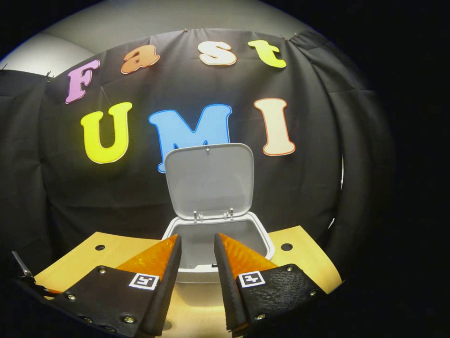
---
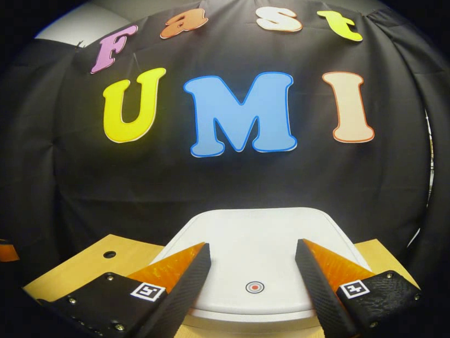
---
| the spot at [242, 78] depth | 0.48 m |
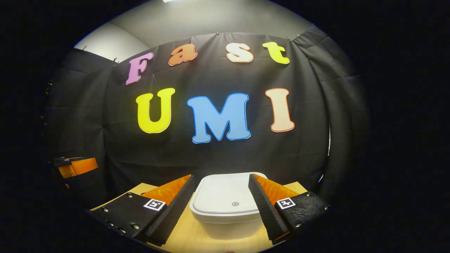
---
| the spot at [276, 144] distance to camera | 0.61 m |
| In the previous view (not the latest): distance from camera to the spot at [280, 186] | 0.51 m |
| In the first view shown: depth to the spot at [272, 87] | 0.59 m |
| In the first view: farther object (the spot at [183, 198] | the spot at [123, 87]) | the spot at [123, 87] |
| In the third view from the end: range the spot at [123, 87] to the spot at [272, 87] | 0.70 m |
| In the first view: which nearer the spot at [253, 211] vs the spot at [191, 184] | the spot at [191, 184] |
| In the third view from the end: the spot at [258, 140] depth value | 0.62 m |
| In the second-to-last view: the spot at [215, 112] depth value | 0.51 m |
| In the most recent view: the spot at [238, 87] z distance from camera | 0.59 m |
